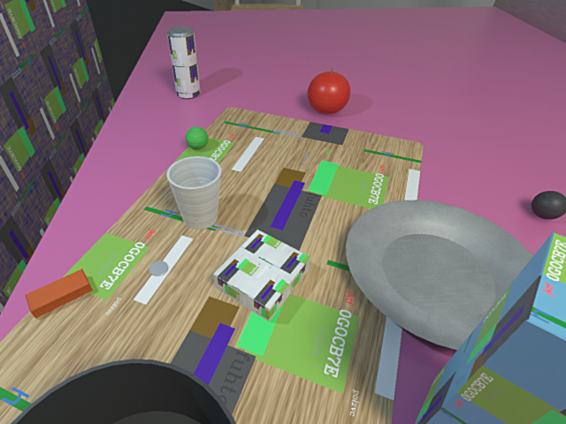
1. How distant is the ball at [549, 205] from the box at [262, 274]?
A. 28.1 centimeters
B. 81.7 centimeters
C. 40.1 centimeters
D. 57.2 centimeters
C. 40.1 centimeters
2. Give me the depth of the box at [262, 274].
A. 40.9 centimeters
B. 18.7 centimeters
A. 40.9 centimeters
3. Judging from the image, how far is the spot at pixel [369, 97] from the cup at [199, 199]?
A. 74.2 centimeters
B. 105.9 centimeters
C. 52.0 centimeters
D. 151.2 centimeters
C. 52.0 centimeters
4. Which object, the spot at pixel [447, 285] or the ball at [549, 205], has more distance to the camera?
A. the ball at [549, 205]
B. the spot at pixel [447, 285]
A. the ball at [549, 205]
